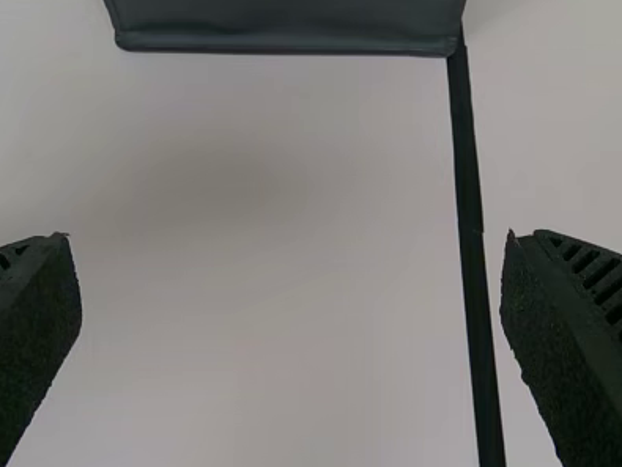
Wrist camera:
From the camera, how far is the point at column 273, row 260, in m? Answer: 0.456 m from the camera.
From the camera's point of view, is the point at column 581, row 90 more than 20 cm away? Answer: Yes.
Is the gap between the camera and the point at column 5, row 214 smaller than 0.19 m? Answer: No.
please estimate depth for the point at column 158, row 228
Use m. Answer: Maybe 0.467 m.
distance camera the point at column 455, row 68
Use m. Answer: The camera is 0.519 m from the point at column 455, row 68.
